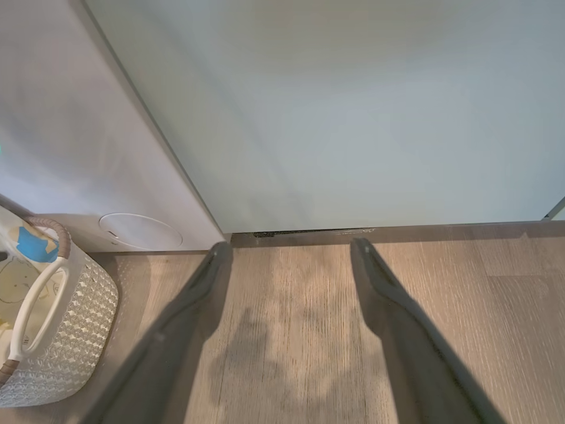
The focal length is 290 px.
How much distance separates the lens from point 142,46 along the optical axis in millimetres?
189

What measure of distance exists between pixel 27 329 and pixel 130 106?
0.264 m

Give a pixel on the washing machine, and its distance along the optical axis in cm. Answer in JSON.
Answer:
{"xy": [63, 135], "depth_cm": 26.0}

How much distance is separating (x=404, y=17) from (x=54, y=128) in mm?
290

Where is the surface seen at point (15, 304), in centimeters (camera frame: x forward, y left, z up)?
(40.3, 37.8, -13.1)

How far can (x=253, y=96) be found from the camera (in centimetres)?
21.8

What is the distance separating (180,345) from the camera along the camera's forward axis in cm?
6.9

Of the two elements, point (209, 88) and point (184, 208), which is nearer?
point (209, 88)

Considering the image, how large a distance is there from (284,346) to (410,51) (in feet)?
1.182

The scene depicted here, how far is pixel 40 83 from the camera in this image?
0.216 m

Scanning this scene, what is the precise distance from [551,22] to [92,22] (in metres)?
0.287

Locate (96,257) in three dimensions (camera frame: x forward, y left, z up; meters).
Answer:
(0.502, 0.322, -0.080)

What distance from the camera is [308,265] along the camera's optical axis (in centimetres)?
44.2

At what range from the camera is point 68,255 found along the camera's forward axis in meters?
0.341

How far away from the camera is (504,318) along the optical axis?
14.35 inches

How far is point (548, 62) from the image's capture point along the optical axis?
0.182 m

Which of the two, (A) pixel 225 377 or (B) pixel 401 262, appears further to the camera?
(B) pixel 401 262

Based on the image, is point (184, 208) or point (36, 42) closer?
point (36, 42)
